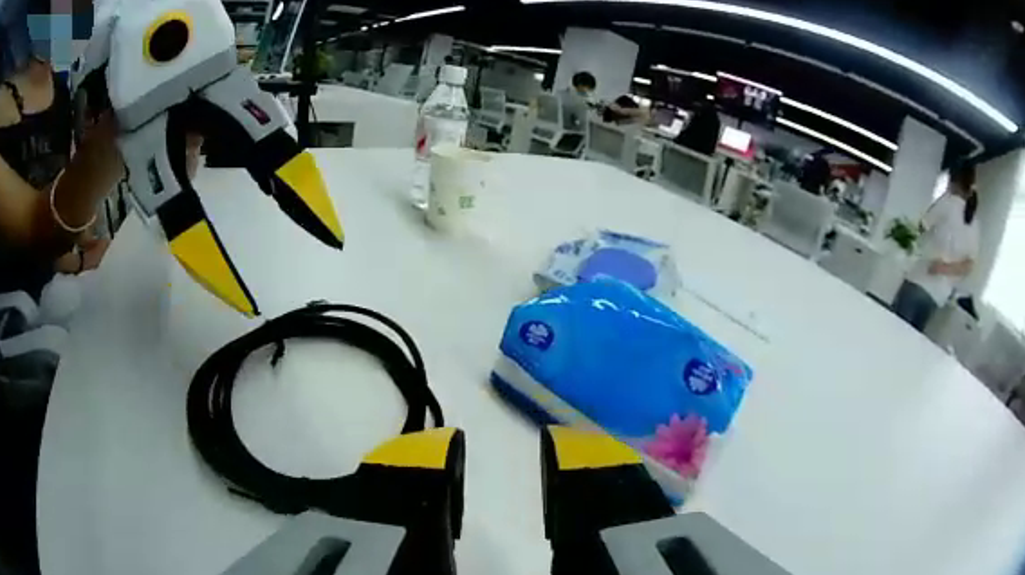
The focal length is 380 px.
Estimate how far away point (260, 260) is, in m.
0.29
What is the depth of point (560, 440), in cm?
10.0
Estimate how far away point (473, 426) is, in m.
0.19
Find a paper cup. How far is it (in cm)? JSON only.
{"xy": [457, 172], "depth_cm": 38.3}
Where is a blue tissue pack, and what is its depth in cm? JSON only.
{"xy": [598, 357], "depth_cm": 18.8}
